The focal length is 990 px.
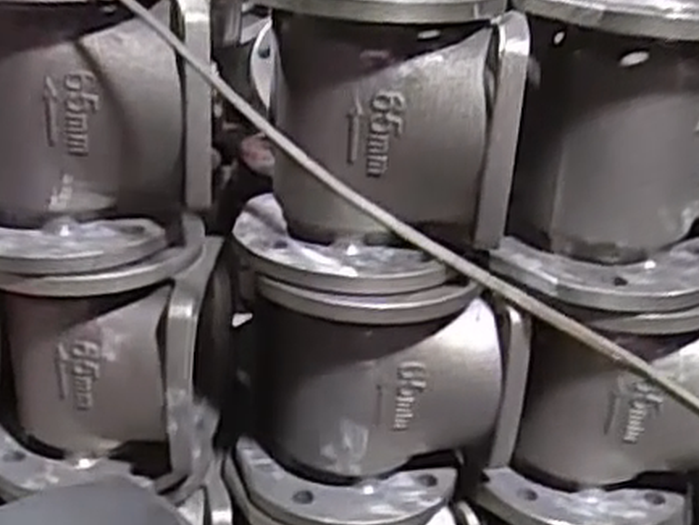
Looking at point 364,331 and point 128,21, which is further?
point 364,331

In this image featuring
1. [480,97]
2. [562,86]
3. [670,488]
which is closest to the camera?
[480,97]

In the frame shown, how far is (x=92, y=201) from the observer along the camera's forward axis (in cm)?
69.9

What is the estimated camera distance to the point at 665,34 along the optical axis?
599mm

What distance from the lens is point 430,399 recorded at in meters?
0.745

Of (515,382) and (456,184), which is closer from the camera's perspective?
(456,184)

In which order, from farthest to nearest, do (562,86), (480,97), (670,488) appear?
(670,488)
(562,86)
(480,97)

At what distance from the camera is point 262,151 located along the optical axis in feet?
2.939

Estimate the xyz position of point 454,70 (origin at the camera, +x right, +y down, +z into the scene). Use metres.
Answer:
(0.066, -0.120, 0.627)

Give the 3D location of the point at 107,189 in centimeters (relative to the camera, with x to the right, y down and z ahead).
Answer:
(-16.9, -5.0, 69.0)

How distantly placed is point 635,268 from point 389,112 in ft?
0.688

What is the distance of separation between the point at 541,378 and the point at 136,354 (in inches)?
11.74

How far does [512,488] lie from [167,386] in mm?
282

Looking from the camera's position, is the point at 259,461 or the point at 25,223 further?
the point at 259,461

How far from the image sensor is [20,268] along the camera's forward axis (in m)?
0.671

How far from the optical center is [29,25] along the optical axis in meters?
0.646

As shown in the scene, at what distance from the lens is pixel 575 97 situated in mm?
685

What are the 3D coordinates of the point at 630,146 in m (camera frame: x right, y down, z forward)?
(0.181, -0.075, 0.646)

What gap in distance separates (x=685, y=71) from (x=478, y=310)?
21.7 cm

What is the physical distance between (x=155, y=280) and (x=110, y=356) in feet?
0.225

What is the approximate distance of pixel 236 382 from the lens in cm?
91.1

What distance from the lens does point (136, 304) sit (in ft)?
2.337

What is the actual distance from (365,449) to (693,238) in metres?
0.288
